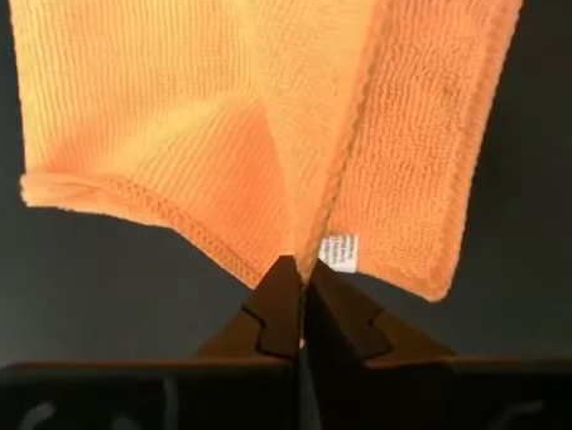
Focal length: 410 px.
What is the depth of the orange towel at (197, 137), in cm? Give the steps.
Physical span ≈ 14.1 cm
Endpoints: (24, 137), (480, 137)
Apparent span = 480 - 24 = 456 px
Distance from the camera = focal length · physical span / apparent span = 410 · 14.1 / 456 = 12.7 cm
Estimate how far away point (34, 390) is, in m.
0.035
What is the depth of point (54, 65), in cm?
12.4
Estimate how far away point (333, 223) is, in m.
0.133
